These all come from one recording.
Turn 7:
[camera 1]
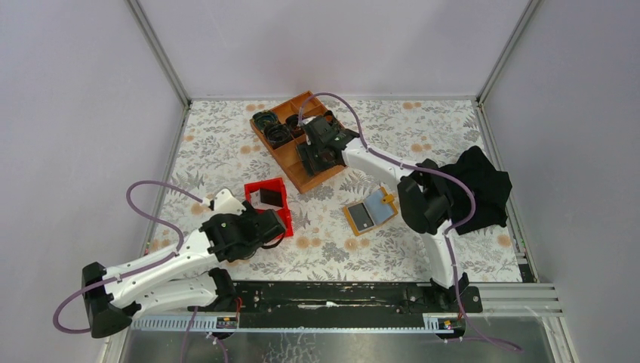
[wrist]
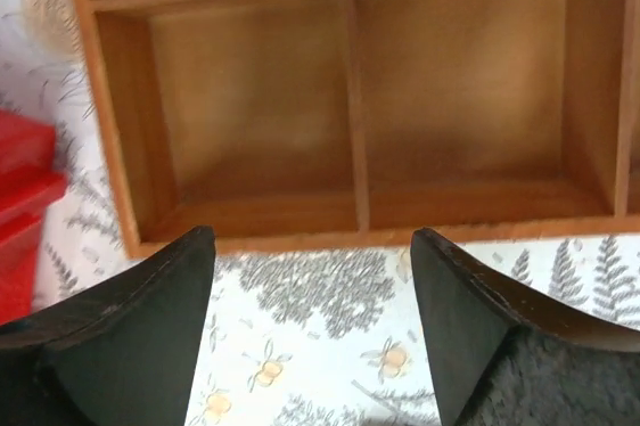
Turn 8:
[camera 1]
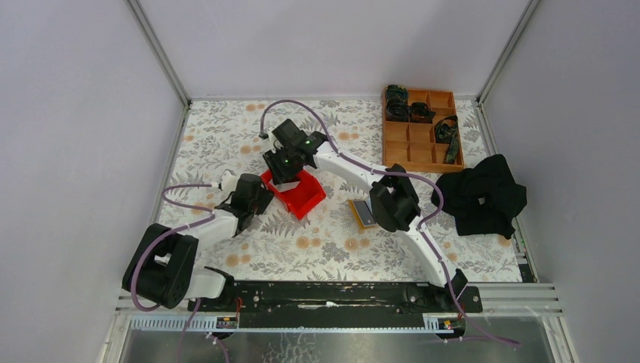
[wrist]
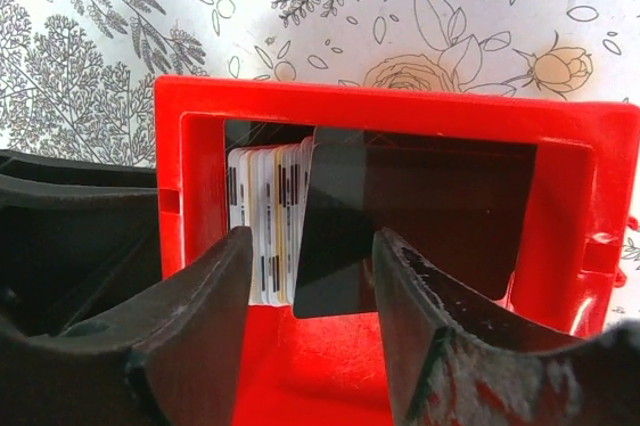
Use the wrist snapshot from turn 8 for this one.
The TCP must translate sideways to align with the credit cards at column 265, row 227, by 1.5 centimetres left.
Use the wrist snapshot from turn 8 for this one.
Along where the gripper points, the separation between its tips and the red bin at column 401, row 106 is 1.1 centimetres.
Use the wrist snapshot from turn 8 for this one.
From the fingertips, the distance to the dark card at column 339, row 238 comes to 1.2 centimetres.
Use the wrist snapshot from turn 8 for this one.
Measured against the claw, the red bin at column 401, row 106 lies right.
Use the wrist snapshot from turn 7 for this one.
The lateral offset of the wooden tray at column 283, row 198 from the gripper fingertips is 1.3 centimetres left.
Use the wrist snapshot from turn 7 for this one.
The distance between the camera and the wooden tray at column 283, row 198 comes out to 21.1 centimetres.
